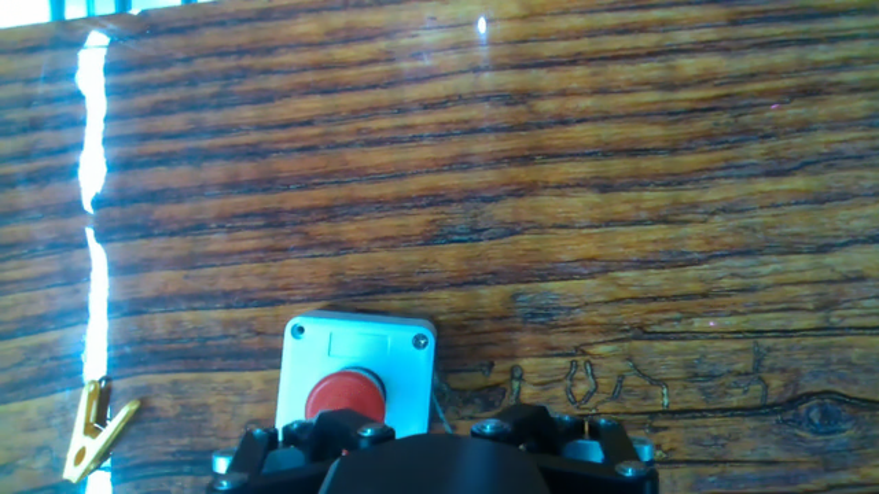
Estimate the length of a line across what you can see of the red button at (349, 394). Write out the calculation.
Real span ≈ 3.1 cm
Edges: (310, 392), (384, 396)
Apparent span = √((384 - 310)² + (396 - 392)²) = 74 px
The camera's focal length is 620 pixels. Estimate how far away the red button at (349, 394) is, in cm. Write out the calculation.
Depth = focal length · real span / apparent span = 620 · 3.1 / 74 = 26.0 cm
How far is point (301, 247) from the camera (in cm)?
36.1
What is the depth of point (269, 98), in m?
0.364
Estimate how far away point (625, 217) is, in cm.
35.8
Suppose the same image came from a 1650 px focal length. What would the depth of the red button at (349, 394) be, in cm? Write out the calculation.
Depth = focal length · real span / apparent span = 1650 · 3.1 / 74 = 69.1 cm
